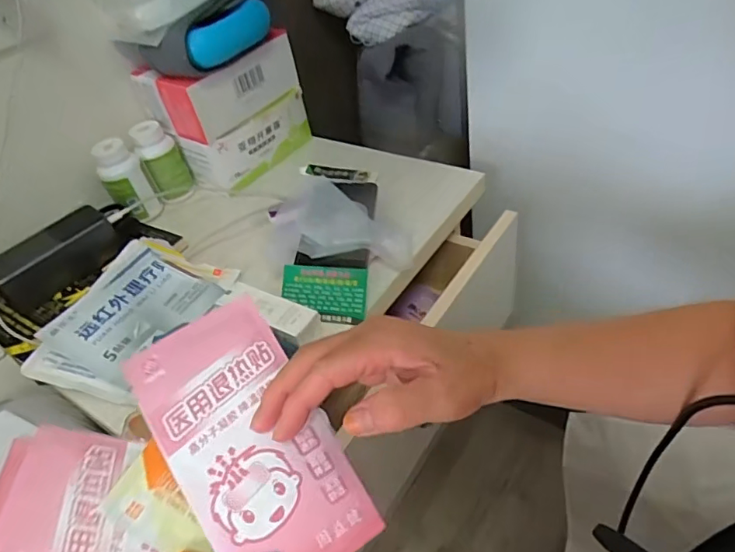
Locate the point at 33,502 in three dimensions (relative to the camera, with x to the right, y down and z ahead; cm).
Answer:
(-18.0, 12.2, 28.2)

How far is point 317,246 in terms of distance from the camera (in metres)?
0.535

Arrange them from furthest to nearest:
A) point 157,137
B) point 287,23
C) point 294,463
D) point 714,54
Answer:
1. point 287,23
2. point 157,137
3. point 714,54
4. point 294,463

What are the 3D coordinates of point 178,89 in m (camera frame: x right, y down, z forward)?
(-0.215, -0.212, 0.595)

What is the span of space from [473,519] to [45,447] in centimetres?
71.4

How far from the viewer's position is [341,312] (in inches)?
19.61

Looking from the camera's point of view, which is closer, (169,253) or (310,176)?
(169,253)

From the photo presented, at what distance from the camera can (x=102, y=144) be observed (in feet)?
2.020

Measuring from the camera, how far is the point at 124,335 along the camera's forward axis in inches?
19.88

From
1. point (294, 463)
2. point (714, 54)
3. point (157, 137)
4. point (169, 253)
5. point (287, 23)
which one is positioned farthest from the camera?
point (287, 23)

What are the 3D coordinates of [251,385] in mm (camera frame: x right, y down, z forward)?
(-66, 62, 298)

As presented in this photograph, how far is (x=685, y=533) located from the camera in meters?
0.485

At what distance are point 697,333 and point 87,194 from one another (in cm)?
65.5

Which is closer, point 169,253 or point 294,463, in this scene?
point 294,463

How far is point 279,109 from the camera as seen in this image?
2.280ft

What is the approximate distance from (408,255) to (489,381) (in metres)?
0.259

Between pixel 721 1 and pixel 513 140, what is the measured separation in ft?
0.883

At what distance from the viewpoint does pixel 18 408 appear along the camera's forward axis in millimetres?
502

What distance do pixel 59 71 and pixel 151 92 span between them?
9.8 centimetres

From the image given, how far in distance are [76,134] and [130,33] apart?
0.134m

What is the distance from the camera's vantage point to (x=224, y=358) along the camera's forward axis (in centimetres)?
30.2

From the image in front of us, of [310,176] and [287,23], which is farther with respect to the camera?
[287,23]

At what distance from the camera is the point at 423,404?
26.6 centimetres
